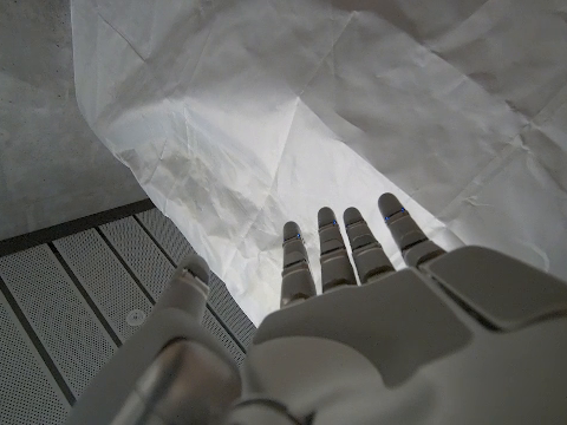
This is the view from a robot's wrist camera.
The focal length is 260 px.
**Question:** The spot at pixel x=95, y=45 from the wrinkled white sheet @ x=307, y=106, distance?
**Answer:** The distance is about 81.9 cm.

**Question:** The spot at pixel x=239, y=348 from the spot at pixel x=542, y=53, distance?
**Answer:** The distance is about 131.8 cm.

**Question:** The spot at pixel x=46, y=250 from the spot at pixel x=200, y=150, distance?
**Answer:** The distance is about 111.1 cm.

**Question:** The spot at pixel x=386, y=178 from the spot at pixel x=462, y=174, distance?
**Answer:** The distance is about 8.1 cm.

**Question:** What's the range from the camera to the wrinkled white sheet @ x=307, y=106?
**Answer:** 37.5 cm, roughly.

**Question:** In this picture, how far from the camera is the spot at pixel x=239, y=348?
**Answer:** About 124.2 cm.

**Question:** Is the spot at pixel x=200, y=150 in front of the spot at pixel x=542, y=53, as seen from the camera?
**Answer:** no

**Question:** How far from the camera would you say the spot at pixel x=386, y=178 is?
**Answer:** 33.2 cm or so.

